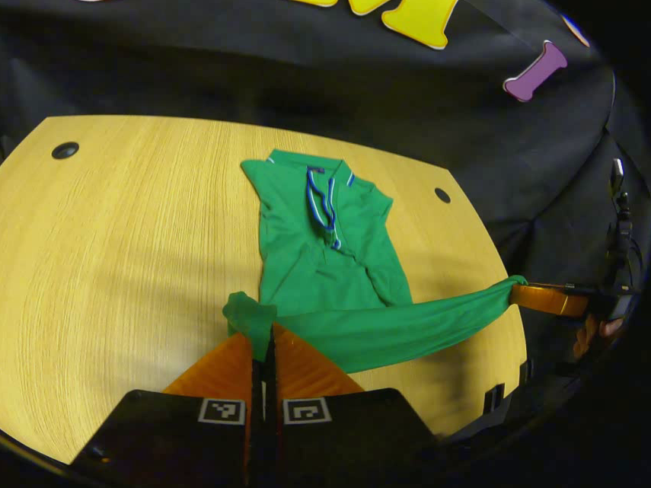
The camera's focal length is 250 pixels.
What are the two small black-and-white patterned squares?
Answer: Printed markers on the gripper
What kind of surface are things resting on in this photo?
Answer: They are resting on a light wood-grain table.
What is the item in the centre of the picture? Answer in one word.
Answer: Shirt
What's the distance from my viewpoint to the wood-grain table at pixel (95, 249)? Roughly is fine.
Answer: 19 centimeters.
